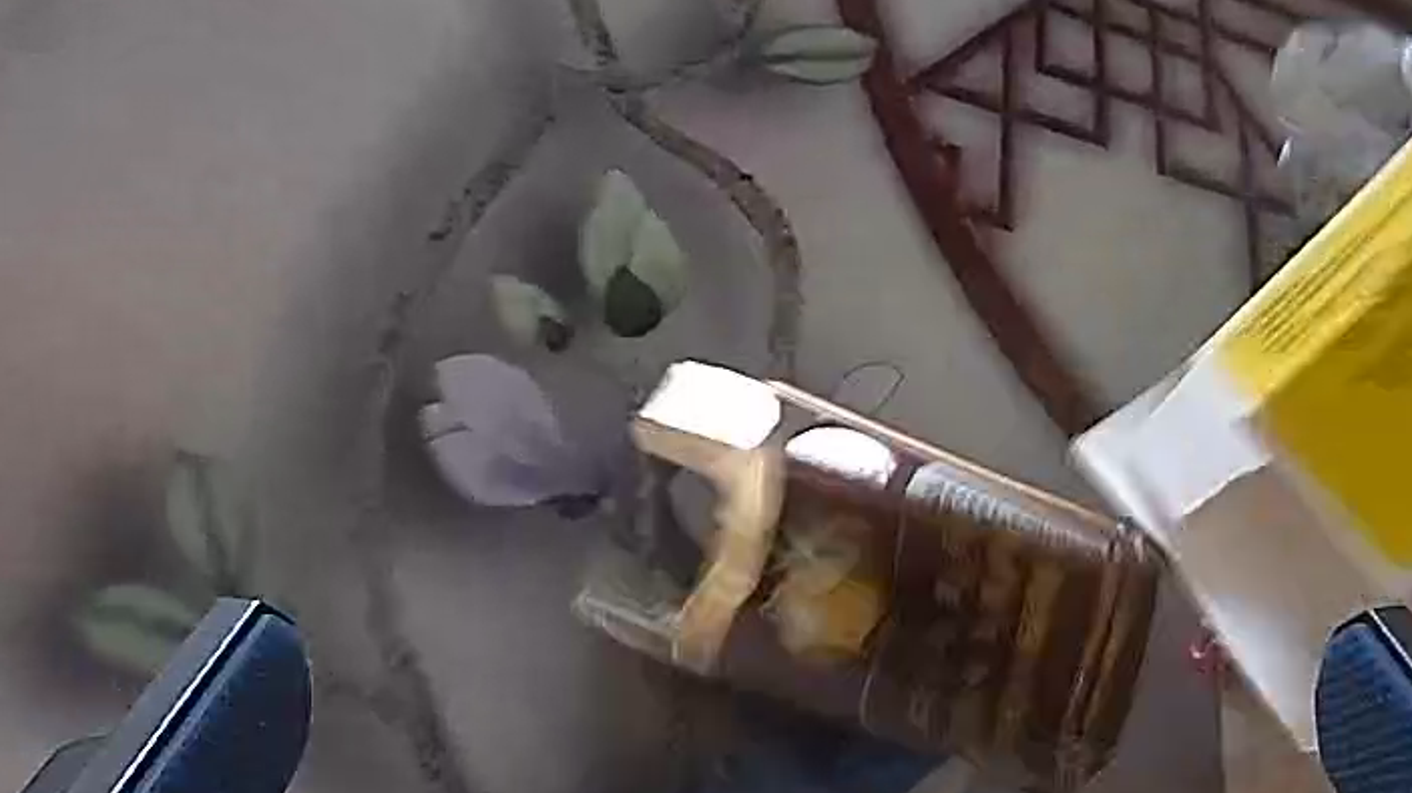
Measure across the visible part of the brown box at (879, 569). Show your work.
Actual size ≈ 4.4 cm
Opposite edges: (827, 714), (925, 442)
Size in pixels = √((925 - 827)² + (714 - 442)²) = 289 px
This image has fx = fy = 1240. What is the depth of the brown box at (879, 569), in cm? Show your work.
Distance from the camera = focal length · actual size / size in pixels = 1240 · 4.4 / 289 = 18.9 cm
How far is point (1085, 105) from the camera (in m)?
0.293
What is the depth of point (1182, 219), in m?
0.286
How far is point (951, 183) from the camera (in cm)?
27.0
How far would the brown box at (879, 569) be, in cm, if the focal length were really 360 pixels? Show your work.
Distance from the camera = focal length · actual size / size in pixels = 360 · 4.4 / 289 = 5.5 cm
